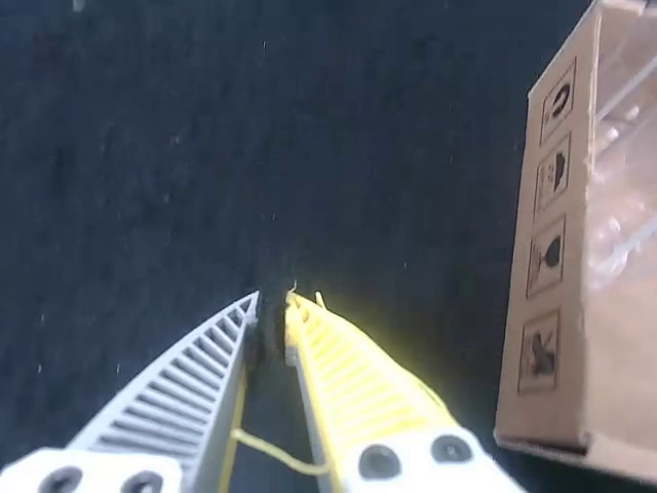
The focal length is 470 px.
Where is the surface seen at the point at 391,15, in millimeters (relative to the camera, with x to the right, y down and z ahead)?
(35, -104, 218)

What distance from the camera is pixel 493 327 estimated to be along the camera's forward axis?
17.0 centimetres

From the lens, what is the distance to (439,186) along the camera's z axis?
0.19 m

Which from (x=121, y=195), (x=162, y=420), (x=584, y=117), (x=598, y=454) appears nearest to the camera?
(x=162, y=420)

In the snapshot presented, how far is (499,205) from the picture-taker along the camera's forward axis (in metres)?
0.19

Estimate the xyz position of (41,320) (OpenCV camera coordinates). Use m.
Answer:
(-0.095, 0.028, 0.162)

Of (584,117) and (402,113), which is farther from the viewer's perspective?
(402,113)

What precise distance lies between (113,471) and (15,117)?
0.17 m

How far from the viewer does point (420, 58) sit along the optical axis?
210 mm

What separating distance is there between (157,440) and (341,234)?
111 millimetres

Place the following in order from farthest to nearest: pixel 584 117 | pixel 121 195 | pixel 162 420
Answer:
1. pixel 121 195
2. pixel 584 117
3. pixel 162 420

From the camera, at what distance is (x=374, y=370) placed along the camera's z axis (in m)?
0.10

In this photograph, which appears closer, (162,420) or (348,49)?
(162,420)

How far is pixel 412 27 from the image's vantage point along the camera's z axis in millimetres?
216

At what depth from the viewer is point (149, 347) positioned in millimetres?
161

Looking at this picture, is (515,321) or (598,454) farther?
(515,321)

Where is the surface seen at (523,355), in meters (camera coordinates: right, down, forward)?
(0.066, 0.037, 0.149)

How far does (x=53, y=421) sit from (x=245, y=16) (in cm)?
18.0

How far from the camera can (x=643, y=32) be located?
0.16 meters

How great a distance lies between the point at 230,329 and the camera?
0.380 feet

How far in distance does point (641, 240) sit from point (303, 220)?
132 millimetres

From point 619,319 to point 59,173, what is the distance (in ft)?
0.72

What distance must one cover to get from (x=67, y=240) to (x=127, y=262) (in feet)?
0.08
